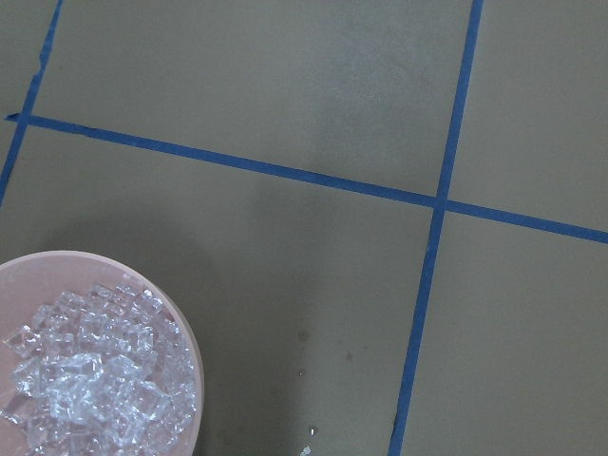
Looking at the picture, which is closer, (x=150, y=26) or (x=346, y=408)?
(x=346, y=408)

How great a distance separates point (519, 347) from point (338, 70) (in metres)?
0.300

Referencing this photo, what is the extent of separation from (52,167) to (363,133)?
0.295 meters

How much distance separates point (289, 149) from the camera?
41.2 centimetres

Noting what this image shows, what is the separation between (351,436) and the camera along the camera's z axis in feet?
1.227

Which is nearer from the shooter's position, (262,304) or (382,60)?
(262,304)

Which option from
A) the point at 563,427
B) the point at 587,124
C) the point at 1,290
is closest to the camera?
the point at 1,290

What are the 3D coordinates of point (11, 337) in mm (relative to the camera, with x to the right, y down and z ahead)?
(-241, 91, 360)

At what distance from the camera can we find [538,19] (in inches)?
16.71

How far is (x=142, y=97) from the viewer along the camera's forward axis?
1.388 feet

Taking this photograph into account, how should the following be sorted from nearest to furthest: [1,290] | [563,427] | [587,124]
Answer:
[1,290] < [563,427] < [587,124]

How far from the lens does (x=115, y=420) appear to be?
34.4 centimetres

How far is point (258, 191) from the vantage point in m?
0.407

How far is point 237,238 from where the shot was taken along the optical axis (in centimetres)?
40.1

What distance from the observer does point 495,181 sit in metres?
0.402

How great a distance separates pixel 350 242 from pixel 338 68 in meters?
0.168

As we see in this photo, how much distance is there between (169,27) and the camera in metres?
0.433

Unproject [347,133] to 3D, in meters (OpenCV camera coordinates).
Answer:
(0.039, -0.087, 0.412)

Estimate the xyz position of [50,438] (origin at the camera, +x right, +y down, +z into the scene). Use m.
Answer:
(-0.202, 0.168, 0.347)

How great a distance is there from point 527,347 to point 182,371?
0.292 m

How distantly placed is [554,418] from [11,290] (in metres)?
0.453

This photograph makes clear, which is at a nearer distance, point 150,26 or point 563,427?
point 563,427

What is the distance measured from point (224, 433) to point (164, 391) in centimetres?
7.0
